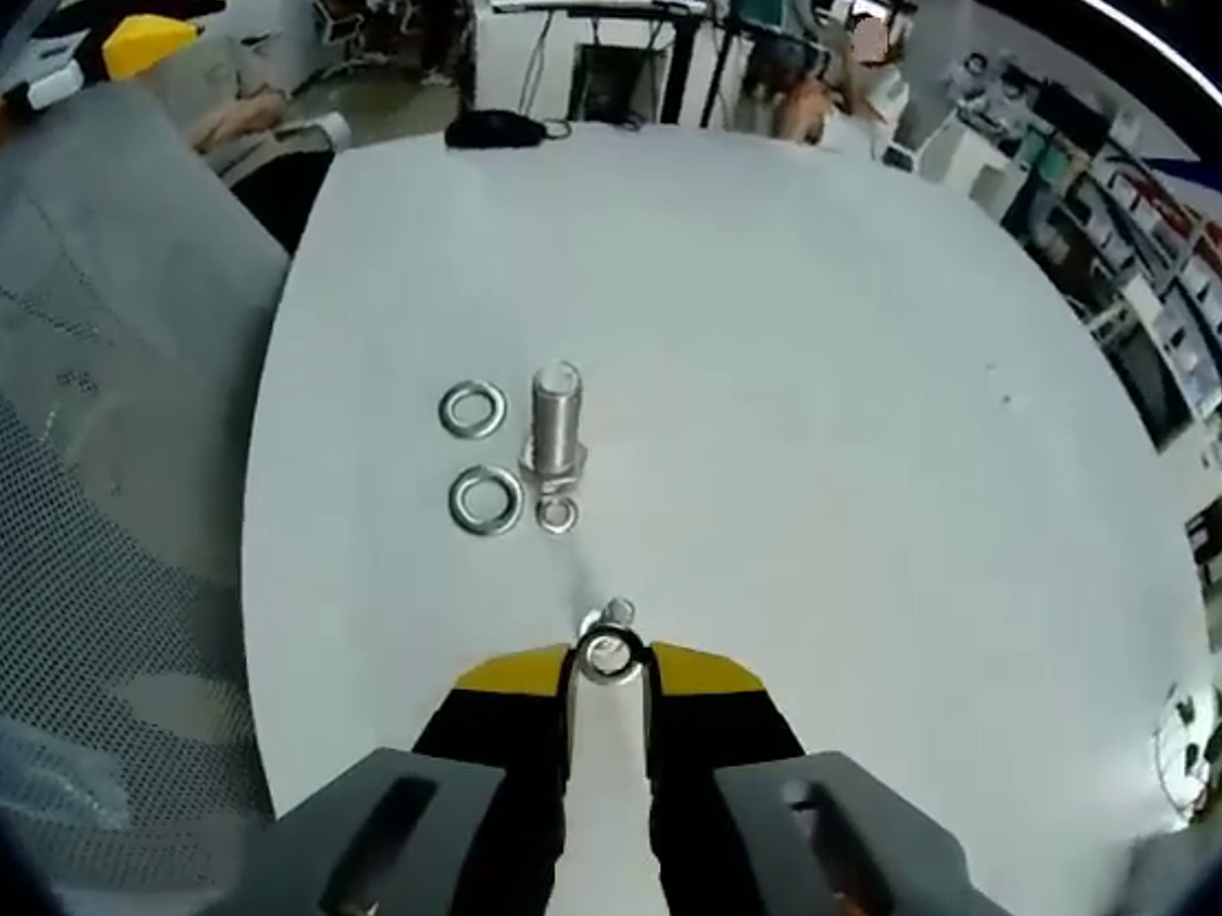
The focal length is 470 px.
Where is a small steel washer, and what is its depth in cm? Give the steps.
Location: (470, 430)
Edge pixels: (439, 409), (505, 409)
Apparent size = 505 - 439 = 66 px
True size ≈ 3.6 cm
Depth = focal length · true size / apparent size = 470 · 3.6 / 66 = 25.6 cm
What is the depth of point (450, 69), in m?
2.842
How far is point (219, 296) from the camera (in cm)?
24.4
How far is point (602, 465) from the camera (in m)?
0.233
